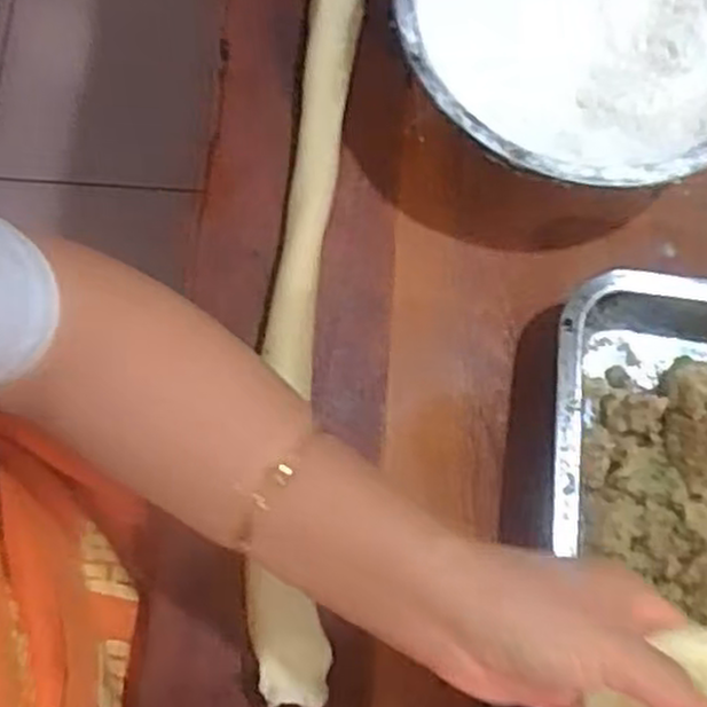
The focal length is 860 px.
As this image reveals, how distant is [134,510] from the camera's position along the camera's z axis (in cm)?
52.5

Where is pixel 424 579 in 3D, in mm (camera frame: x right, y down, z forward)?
(27, 87, 342)

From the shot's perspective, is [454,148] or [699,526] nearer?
[699,526]

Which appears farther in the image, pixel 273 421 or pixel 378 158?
pixel 378 158

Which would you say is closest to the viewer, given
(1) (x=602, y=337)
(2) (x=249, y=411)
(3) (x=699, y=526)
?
(2) (x=249, y=411)

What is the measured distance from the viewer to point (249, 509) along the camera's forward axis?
0.366m

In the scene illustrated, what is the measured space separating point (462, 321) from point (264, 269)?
124 millimetres

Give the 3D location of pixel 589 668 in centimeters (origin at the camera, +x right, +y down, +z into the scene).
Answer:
(8.8, 11.8, 33.9)

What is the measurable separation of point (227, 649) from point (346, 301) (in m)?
0.203

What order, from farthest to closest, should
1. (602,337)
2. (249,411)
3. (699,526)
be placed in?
(602,337) > (699,526) > (249,411)

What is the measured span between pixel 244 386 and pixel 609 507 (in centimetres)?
22.7

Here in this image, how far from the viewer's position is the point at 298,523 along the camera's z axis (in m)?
0.359

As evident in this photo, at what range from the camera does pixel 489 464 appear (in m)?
0.499

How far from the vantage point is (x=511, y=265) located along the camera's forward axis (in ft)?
1.760

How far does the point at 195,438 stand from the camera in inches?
14.43

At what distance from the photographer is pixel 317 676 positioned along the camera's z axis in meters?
0.445

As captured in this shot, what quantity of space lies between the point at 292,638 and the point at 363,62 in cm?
34.8

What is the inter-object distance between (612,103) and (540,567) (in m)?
0.311

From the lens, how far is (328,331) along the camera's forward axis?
50.9cm

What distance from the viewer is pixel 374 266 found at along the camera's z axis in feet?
1.679

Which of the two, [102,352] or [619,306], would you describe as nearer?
[102,352]

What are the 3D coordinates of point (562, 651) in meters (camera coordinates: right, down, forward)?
(0.078, 0.111, 0.338)

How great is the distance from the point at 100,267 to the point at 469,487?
239 millimetres
